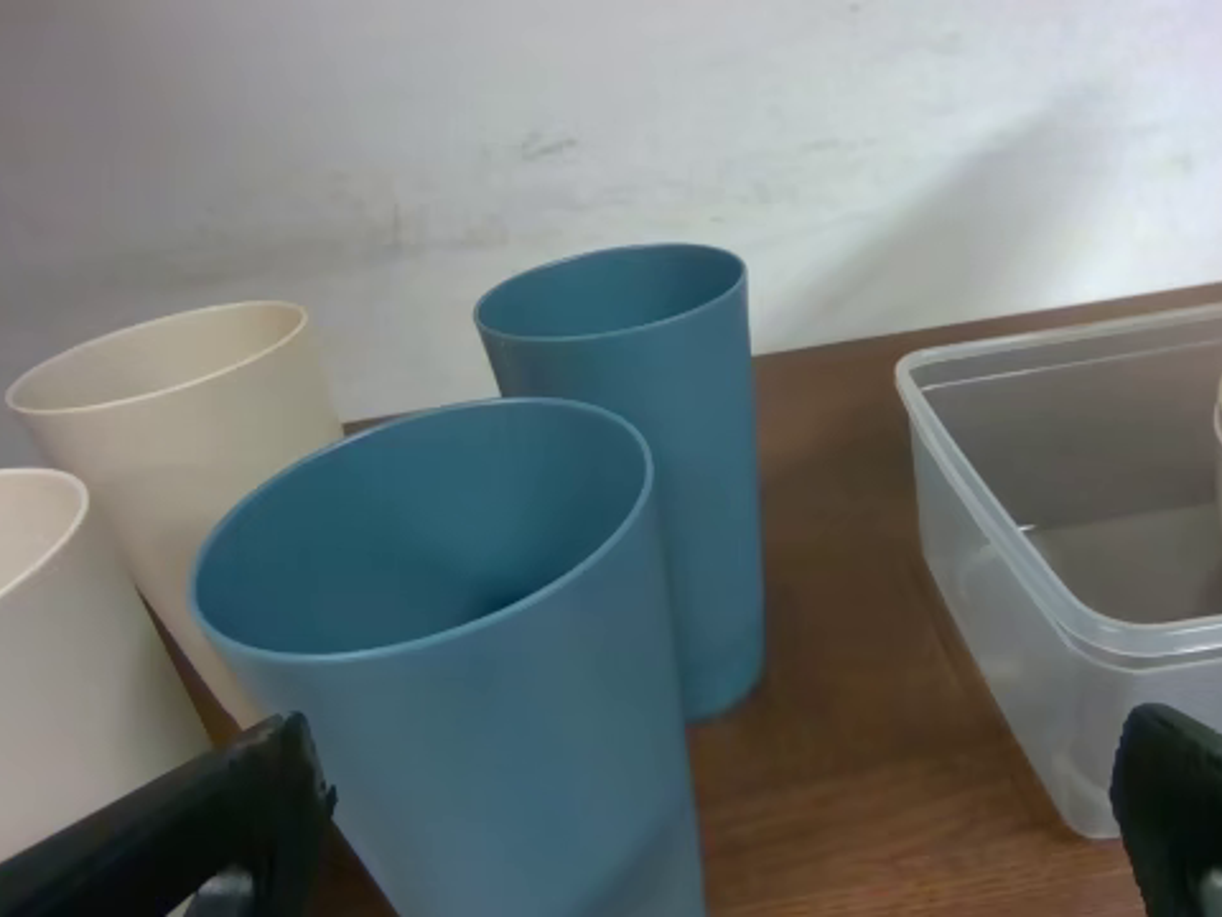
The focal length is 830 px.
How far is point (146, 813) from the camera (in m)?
0.069
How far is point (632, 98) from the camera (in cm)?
54.8
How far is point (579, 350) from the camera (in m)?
0.236
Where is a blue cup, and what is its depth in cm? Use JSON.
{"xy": [434, 599], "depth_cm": 23.0}
